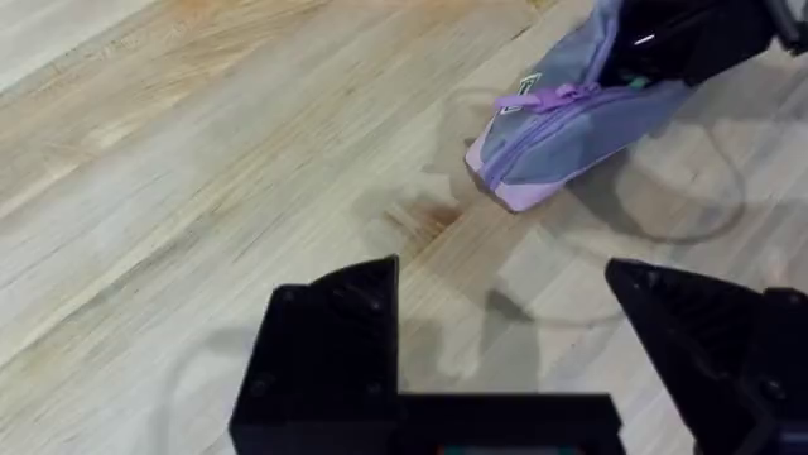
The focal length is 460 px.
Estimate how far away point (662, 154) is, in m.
0.428
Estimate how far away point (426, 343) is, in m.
0.356
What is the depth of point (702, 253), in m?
0.408
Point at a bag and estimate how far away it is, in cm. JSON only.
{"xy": [559, 127], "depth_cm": 31.9}
